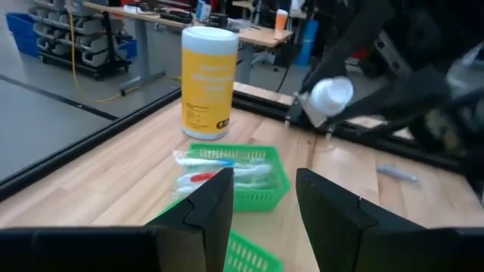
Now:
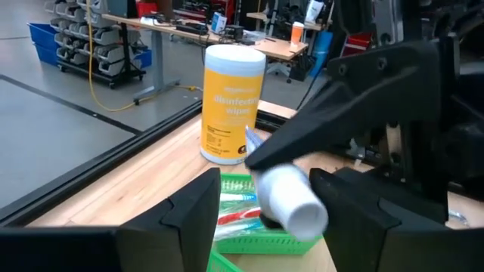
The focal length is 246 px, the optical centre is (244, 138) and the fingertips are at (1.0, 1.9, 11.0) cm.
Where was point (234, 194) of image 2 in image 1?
[209, 160]
